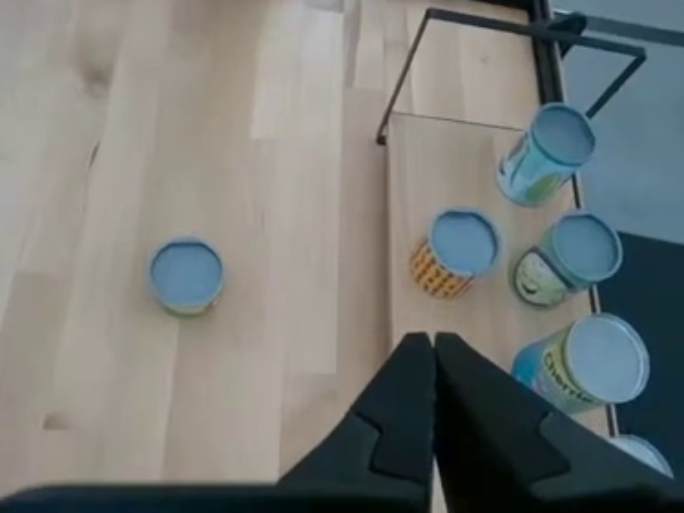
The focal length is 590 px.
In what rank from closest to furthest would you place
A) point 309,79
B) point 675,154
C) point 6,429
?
point 6,429 → point 309,79 → point 675,154

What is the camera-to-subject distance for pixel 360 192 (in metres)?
0.61

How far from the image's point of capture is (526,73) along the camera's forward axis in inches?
28.28

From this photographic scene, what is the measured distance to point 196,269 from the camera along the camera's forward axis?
1.710 ft

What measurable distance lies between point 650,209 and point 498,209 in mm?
1442

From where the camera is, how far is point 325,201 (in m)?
0.60

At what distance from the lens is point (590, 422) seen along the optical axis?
1.689 ft

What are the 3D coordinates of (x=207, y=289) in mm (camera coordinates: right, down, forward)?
(-116, 28, 516)

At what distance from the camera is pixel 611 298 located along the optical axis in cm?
159.6

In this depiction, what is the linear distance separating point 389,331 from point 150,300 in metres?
0.21

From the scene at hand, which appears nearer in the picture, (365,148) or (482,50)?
(365,148)

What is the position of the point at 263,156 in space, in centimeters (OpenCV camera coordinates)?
(-7.9, -10.2, 60.8)

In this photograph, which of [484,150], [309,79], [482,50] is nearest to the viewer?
[484,150]

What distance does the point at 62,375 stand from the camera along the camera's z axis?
493 millimetres

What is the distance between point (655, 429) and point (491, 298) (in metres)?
1.21

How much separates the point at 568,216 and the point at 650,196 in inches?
60.03

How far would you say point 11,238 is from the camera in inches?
20.83

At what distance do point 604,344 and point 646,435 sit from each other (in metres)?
1.24

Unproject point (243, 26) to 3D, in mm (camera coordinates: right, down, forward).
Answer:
(-109, -257, 668)

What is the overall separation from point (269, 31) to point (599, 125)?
4.978 ft

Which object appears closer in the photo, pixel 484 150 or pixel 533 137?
pixel 533 137

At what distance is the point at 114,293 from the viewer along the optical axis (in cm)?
52.7

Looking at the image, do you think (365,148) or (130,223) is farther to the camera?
(365,148)
